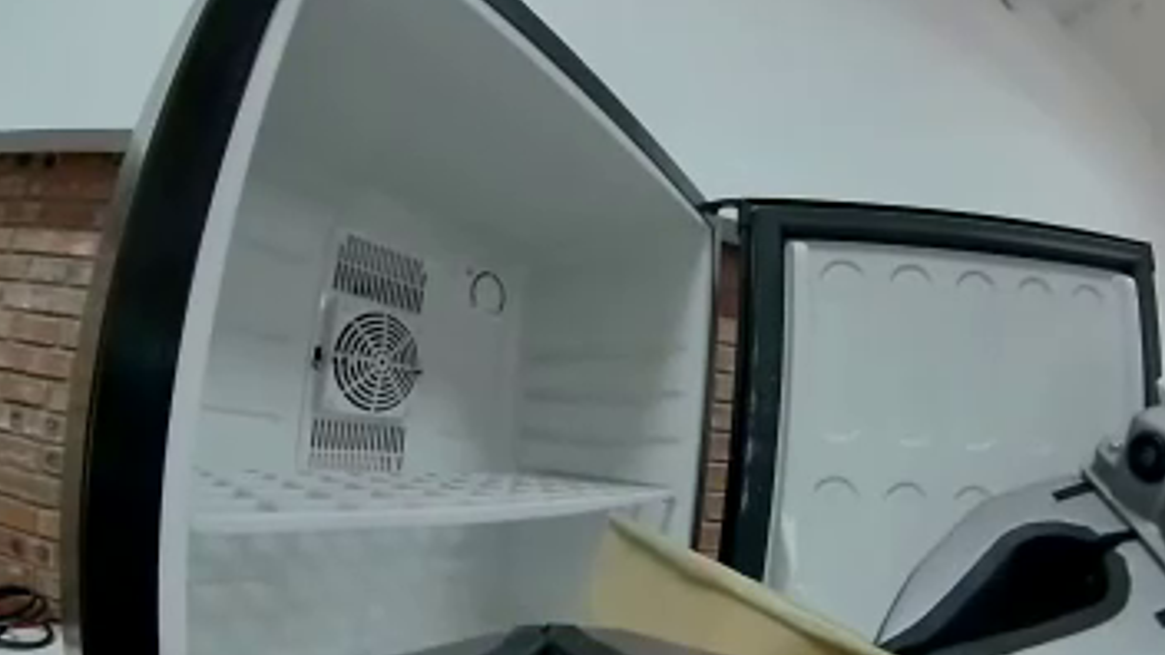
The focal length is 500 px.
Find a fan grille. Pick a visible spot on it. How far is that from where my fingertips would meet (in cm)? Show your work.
Where the fingertips would meet: pixel (567, 596), depth: about 11.0 cm
Fan grille: pixel (372, 355), depth: about 38.3 cm
Forward = object depth - fingertip depth = 38.3 - 11.0 = 27.3 cm
Right of the fingertips: about -13.5 cm
Down from the fingertips: about -6.3 cm
Total distance = sqrt(forward^2 + right^2 + down^2) = sqrt(27.3^2 + (-13.5)^2 + (-6.3)^2) = 31.1 cm
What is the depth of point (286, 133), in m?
0.29
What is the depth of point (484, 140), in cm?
30.6
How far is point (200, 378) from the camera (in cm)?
12.4
